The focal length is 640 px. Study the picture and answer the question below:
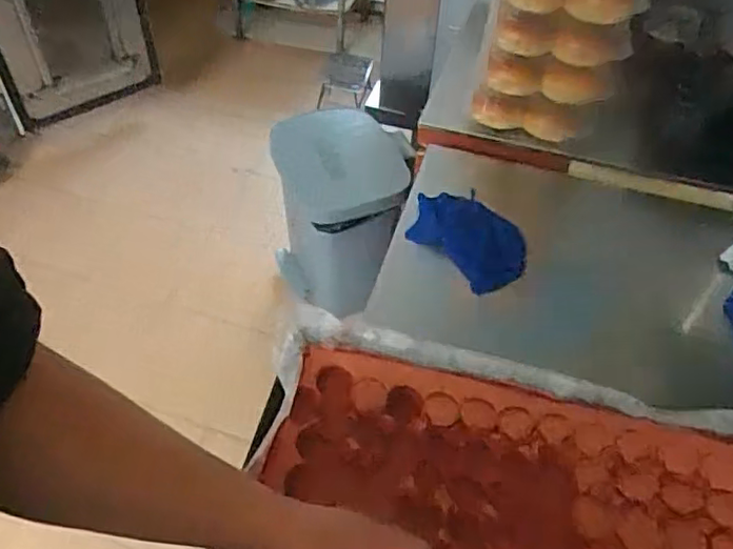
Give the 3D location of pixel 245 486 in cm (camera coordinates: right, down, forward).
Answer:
(-8.9, 15.1, 47.9)

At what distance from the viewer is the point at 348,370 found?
80.2 cm

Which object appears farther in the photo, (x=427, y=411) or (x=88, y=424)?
(x=427, y=411)

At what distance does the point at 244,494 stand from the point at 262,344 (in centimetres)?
129.4

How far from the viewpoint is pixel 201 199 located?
2141mm

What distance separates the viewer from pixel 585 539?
2.297 ft

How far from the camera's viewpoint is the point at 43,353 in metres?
0.45

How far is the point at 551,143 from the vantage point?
1.11 m

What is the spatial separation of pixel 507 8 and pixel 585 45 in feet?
0.46

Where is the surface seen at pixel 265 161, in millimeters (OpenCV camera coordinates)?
(-346, -392, 2130)

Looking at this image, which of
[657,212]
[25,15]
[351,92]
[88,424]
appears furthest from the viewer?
[351,92]

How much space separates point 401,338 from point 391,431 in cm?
11.6

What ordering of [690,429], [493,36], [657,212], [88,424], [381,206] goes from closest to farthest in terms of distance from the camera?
[88,424] < [690,429] < [493,36] < [657,212] < [381,206]

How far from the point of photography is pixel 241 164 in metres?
2.16

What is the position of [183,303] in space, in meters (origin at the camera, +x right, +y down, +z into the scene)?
(-0.547, 0.078, 1.894)

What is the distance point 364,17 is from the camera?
2.61 metres

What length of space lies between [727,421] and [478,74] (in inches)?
24.32

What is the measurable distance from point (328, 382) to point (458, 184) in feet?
1.79

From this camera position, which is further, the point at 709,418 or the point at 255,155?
the point at 255,155

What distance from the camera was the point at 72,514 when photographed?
1.468 feet

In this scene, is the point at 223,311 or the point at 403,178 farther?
the point at 223,311

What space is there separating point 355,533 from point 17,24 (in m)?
1.95

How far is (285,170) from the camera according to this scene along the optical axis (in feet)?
4.87
